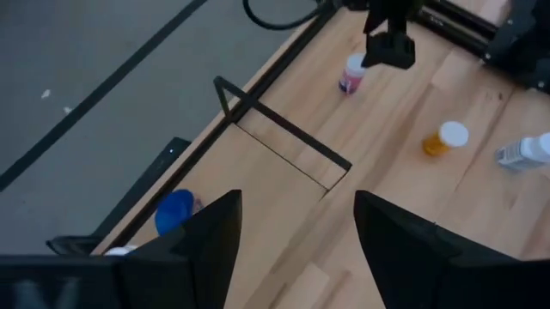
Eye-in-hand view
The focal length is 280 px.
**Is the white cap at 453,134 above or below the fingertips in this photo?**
In the photo, the white cap at 453,134 is above the fingertips.

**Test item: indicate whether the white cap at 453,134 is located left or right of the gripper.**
Going by the photo, right.

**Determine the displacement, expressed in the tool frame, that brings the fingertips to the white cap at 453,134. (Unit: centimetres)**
The fingertips will meet the white cap at 453,134 after a gripper-frame move of 27.7 centimetres right, 6.3 centimetres down and 34.2 centimetres forward.

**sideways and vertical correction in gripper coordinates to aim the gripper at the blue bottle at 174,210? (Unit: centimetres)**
Move the gripper 13.8 centimetres left and 12.5 centimetres down.

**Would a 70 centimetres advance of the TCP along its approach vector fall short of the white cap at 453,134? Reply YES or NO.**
NO

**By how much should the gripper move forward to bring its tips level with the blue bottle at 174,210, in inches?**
Approx. 8.1 inches.

